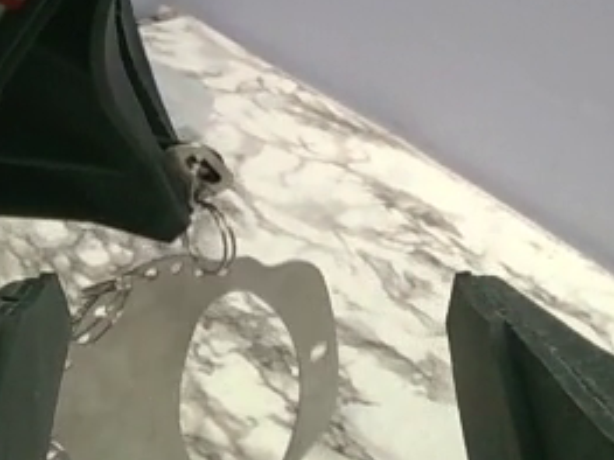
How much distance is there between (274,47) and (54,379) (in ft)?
2.843

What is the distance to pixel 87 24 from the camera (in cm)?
19.6

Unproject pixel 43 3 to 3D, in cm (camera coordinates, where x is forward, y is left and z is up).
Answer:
(17.9, 5.3, 4.5)

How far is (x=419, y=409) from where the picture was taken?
1.997 ft

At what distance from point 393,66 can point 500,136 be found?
13.0cm

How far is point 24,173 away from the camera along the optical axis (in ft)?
0.783

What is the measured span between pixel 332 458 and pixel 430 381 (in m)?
0.104

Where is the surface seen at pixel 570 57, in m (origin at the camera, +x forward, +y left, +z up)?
(0.753, -0.217, 0.143)

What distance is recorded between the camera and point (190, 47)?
3.175 feet

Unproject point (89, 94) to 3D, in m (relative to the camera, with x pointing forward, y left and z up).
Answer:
(0.218, 0.052, 0.033)

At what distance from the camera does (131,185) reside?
252 mm

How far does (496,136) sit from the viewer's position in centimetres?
83.0

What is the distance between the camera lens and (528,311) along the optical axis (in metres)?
0.124

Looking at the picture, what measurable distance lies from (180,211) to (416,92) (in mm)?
636

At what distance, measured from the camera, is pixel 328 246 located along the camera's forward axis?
0.731 meters

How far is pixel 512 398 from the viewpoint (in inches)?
4.39

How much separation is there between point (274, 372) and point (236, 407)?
4.2 cm

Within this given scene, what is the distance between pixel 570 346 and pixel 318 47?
854 mm
